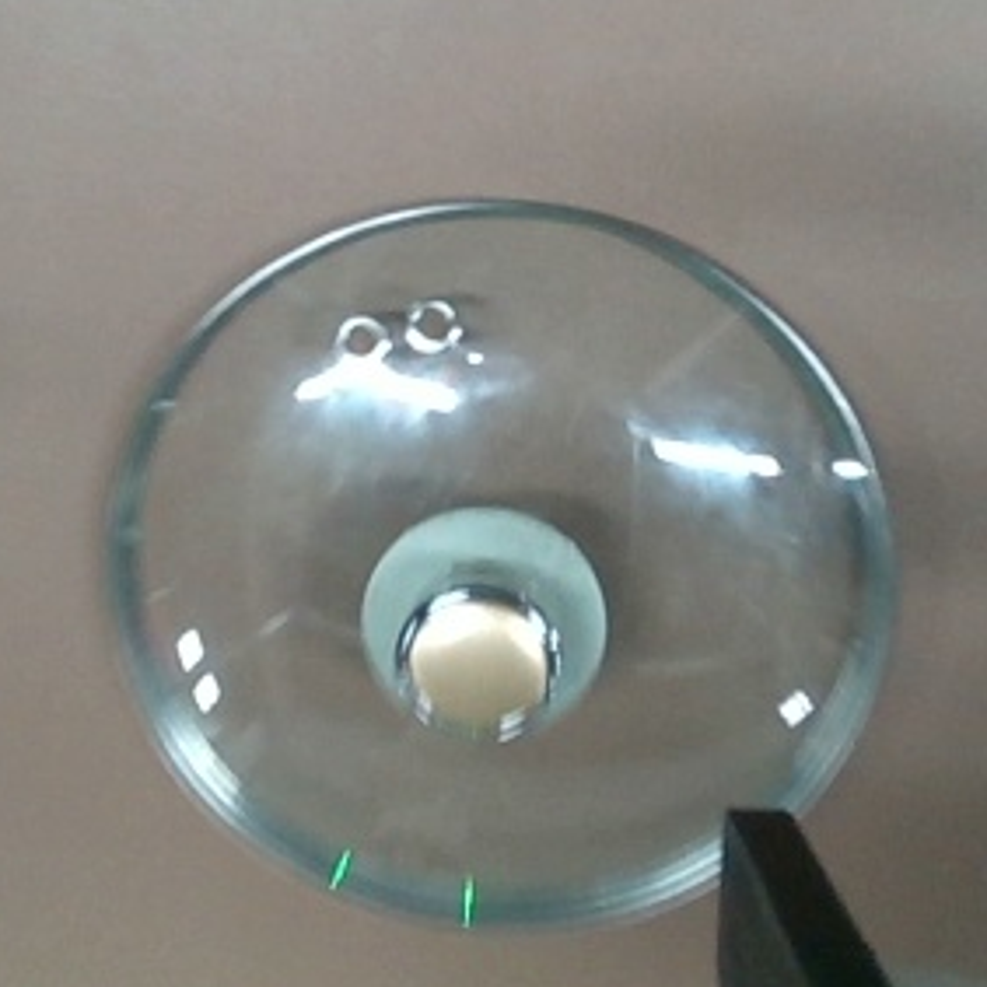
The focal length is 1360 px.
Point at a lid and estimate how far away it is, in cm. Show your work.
Location: (677, 565)
Opposite edges: (106, 563), (894, 563)
Size in pixels = 894 − 106 = 788 px
Real size ≈ 24.7 cm
Distance from the camera = focal length × real size ÷ size in pixels = 1360 × 24.7 ÷ 788 = 42.6 cm
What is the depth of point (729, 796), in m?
0.439
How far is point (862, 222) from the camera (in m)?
0.391
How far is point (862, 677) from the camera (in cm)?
42.3
